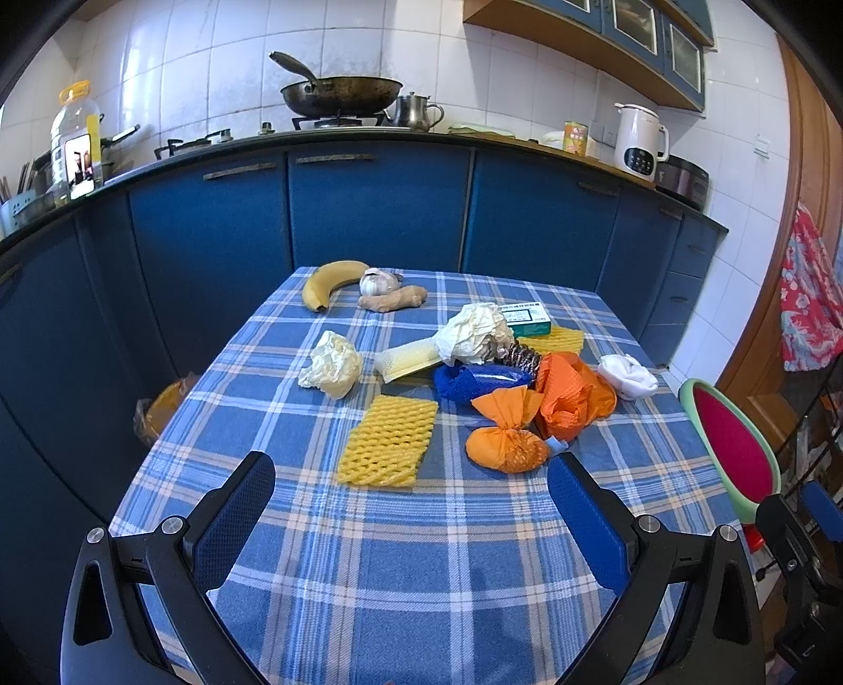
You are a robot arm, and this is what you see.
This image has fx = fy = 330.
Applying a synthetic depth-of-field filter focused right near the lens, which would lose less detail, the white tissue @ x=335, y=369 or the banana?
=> the white tissue
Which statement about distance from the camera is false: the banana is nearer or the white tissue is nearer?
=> the banana is nearer
